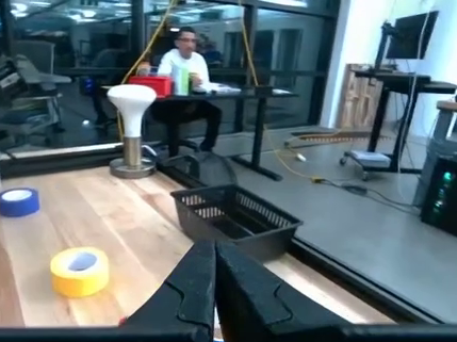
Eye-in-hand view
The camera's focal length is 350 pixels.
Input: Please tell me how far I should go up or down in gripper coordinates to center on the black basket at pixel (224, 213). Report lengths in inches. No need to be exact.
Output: down 6
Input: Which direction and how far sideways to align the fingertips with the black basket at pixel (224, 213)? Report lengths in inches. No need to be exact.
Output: right 2
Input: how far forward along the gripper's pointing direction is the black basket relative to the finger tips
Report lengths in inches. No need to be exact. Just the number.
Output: 16
